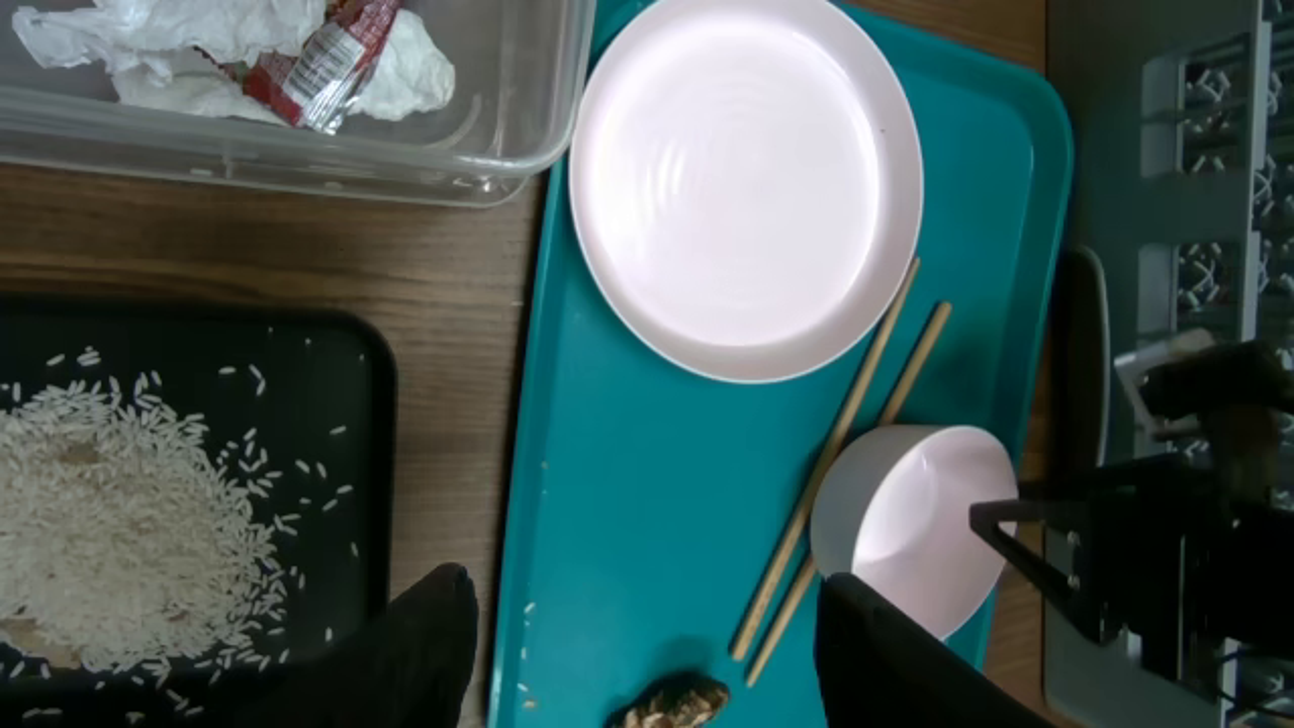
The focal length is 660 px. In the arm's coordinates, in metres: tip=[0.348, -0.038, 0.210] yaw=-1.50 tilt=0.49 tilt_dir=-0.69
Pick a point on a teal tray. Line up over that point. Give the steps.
Teal tray: at (662, 462)
Going straight down, the gripper lands at: (483, 390)
Gap right in the image: about 0.087 m
Gap up in the image: about -0.039 m
Image right, in the arm's axes = (cos(yaw), sin(yaw)) = (cos(-1.50), sin(-1.50)) = (0.071, -0.997)
Image up, in the arm's axes = (-sin(yaw), cos(yaw)) = (0.997, 0.071)
Move = gap right * image right + gap up * image up = 0.087 * (0.071, -0.997) + (-0.039) * (0.997, 0.071) = (-0.033, -0.090) m
Goal = tip + move = (0.348, -0.038) + (-0.033, -0.090) = (0.315, -0.128) m
Length of the move = sqrt((-0.033)^2 + (-0.090)^2) = 0.096 m
Lined up before the move (within 0.02 m)? 0.096 >= 0.02, so no
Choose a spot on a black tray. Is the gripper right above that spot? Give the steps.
Black tray: at (330, 375)
Going straight down, the gripper lands at: (483, 390)
Gap right in the image: about -0.062 m
Gap up in the image: about 0.009 m
Image right, in the arm's axes = (cos(yaw), sin(yaw)) = (cos(-1.50), sin(-1.50)) = (0.071, -0.997)
Image up, in the arm's axes = (-sin(yaw), cos(yaw)) = (0.997, 0.071)
Move = gap right * image right + gap up * image up = -0.062 * (0.071, -0.997) + 0.009 * (0.997, 0.071) = (0.005, 0.062) m
Goal = tip + move = (0.348, -0.038) + (0.005, 0.062) = (0.353, 0.024) m
Length of the move = sqrt(0.005^2 + 0.062^2) = 0.062 m
Lined up (within 0.02 m)? 0.062 >= 0.02, so no
